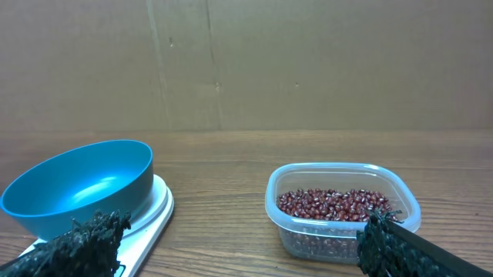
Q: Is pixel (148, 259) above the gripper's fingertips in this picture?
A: No.
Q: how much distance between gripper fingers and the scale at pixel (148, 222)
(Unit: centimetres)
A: Around 27.5 centimetres.
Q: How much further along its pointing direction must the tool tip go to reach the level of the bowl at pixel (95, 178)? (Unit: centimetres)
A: Around 24.9 centimetres.
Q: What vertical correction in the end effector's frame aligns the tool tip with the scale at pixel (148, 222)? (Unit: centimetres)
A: 16.6 centimetres down.
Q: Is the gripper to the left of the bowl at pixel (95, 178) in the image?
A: No.
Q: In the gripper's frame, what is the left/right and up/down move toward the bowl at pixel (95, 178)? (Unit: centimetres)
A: 23.3 centimetres left / 14.6 centimetres down.
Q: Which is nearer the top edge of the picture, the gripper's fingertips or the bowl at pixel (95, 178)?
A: The bowl at pixel (95, 178).
